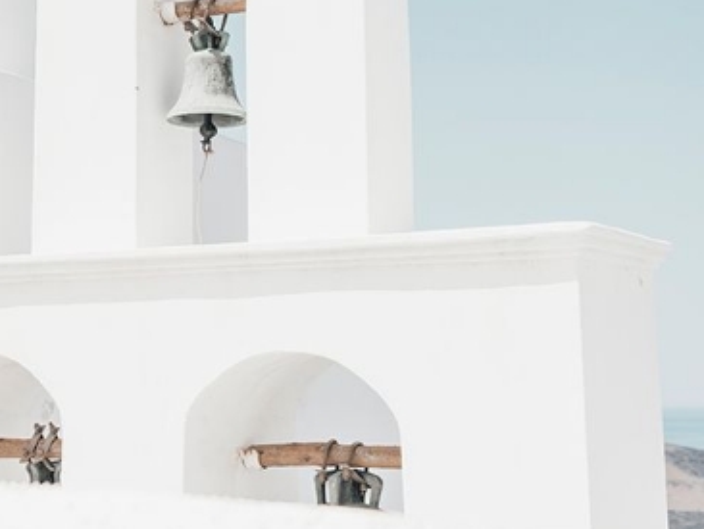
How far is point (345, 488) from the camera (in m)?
5.094
